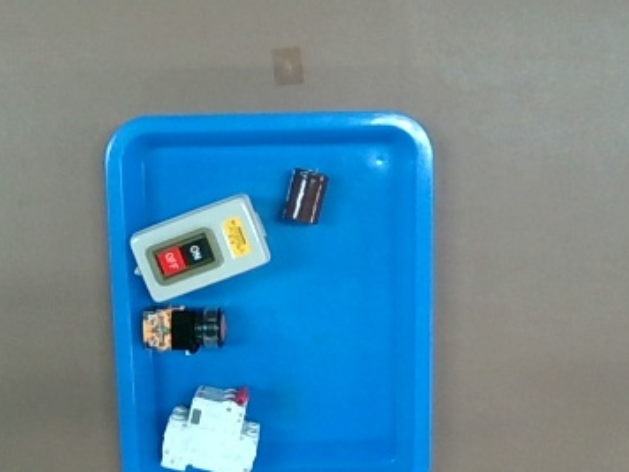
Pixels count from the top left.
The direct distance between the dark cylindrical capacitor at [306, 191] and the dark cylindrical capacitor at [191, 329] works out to 5.8 inches.
